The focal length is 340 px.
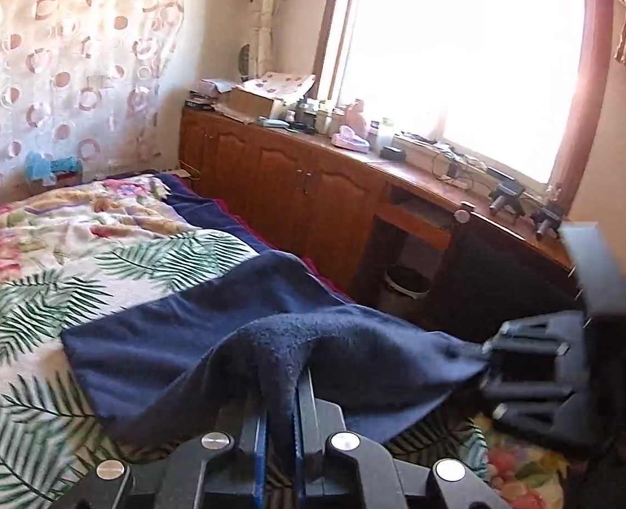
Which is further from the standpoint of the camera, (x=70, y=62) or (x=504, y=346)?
(x=70, y=62)

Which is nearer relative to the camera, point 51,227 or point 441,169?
point 51,227

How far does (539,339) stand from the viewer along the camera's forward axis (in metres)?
0.245

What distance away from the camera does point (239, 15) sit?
1871mm

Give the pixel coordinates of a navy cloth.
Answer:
(190,358)

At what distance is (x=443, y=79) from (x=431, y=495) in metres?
1.804

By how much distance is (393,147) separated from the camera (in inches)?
60.94

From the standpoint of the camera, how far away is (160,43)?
159.8 centimetres

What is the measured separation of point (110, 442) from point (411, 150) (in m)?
1.613

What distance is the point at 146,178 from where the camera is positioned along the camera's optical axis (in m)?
1.307

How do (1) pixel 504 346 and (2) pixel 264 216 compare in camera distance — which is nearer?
(1) pixel 504 346

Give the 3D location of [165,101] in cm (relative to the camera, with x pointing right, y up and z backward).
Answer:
(-88.4, 98.4, -183.7)

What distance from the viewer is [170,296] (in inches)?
12.38

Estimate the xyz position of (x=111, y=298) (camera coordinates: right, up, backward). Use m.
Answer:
(-0.212, -0.042, -0.312)

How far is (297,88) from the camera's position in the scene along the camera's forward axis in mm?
1769

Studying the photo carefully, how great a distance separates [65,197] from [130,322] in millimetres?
1077

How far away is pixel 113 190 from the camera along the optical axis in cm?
114.1

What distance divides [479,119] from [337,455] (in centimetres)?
172.4
